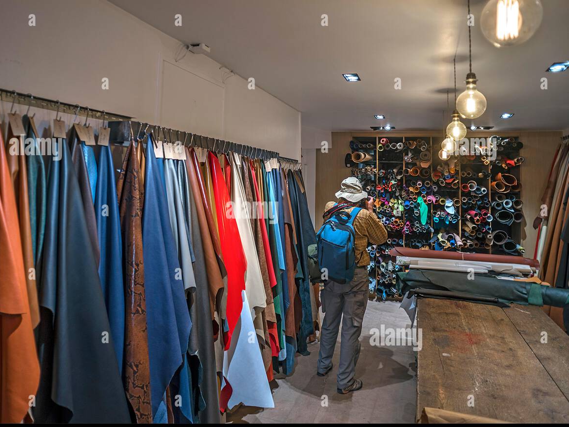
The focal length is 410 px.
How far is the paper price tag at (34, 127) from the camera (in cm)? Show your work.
Endpoints: (30, 115), (36, 136)
Actual size ≈ 7.9 cm
Size in pixels = √((36 - 30)² + (136 - 115)²) = 22 px
Depth = focal length · actual size / size in pixels = 410 · 7.9 / 22 = 147.2 cm
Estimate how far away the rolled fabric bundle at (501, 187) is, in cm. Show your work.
Endpoints: (490, 187), (509, 187)
Actual size ≈ 26.4 cm
Size in pixels = 509 - 490 = 19 px
Depth = focal length · actual size / size in pixels = 410 · 26.4 / 19 = 569.7 cm
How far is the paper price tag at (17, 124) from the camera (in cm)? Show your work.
Endpoints: (13, 113), (19, 136)
Actual size ≈ 8.4 cm
Size in pixels = √((19 - 13)² + (136 - 113)²) = 24 px
Depth = focal length · actual size / size in pixels = 410 · 8.4 / 24 = 143.5 cm
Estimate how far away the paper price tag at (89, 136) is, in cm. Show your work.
Endpoints: (88, 125), (90, 145)
Actual size ≈ 8.2 cm
Size in pixels = √((90 - 88)² + (145 - 125)²) = 20 px
Depth = focal length · actual size / size in pixels = 410 · 8.2 / 20 = 168.1 cm
